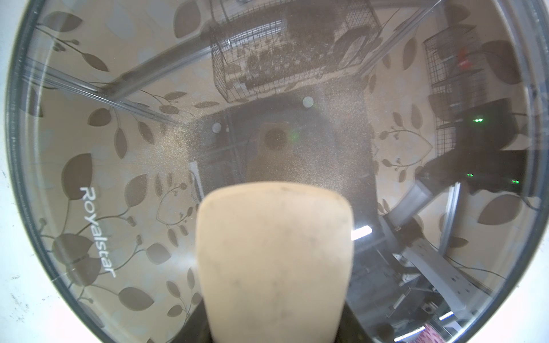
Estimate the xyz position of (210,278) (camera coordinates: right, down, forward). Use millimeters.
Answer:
(-22, 35, 66)

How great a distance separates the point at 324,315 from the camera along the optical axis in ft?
0.220

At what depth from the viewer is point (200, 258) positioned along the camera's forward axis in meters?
0.065

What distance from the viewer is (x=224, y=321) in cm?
6.7

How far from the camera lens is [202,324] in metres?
0.071

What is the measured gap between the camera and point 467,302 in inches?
6.06

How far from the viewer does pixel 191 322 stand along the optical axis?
7.0cm

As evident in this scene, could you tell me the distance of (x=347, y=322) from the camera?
2.52 inches

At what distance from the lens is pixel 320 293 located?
0.218 ft

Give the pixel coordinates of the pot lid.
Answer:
[119, 148]
